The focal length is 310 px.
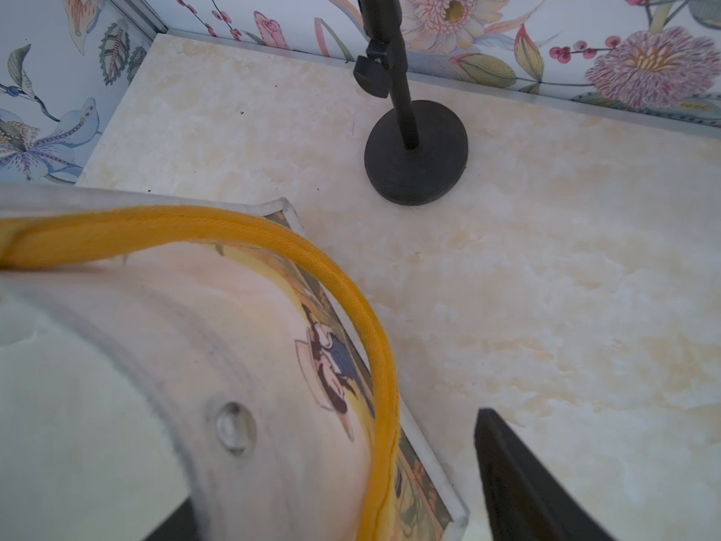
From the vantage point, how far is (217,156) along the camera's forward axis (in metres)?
0.423

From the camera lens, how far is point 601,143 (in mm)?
271

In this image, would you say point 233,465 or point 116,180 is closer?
point 233,465

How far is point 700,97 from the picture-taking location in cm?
24.1

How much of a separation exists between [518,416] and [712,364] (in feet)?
0.481

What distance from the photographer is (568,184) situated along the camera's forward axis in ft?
0.906

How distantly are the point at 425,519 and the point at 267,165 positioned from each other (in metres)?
0.379

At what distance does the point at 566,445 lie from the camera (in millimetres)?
240

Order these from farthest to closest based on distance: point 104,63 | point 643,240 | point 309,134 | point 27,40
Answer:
1. point 104,63
2. point 27,40
3. point 309,134
4. point 643,240

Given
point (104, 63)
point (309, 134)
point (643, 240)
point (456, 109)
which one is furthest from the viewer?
point (104, 63)

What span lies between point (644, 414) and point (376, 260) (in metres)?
0.252

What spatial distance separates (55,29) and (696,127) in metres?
0.801

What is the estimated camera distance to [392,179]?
0.318m

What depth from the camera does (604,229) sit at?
260 millimetres

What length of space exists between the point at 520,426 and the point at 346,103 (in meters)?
0.371

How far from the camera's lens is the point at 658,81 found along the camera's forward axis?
24.7cm

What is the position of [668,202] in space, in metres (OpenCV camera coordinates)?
(0.268, -0.055, 0.248)

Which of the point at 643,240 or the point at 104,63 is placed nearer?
the point at 643,240

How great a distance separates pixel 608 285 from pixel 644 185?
9.3 cm

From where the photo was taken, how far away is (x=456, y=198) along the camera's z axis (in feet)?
1.012

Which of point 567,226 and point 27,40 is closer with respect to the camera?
point 567,226

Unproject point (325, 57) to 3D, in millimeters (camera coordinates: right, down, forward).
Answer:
(-47, -271, 409)

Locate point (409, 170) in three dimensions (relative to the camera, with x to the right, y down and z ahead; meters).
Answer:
(0.051, -0.098, 0.312)
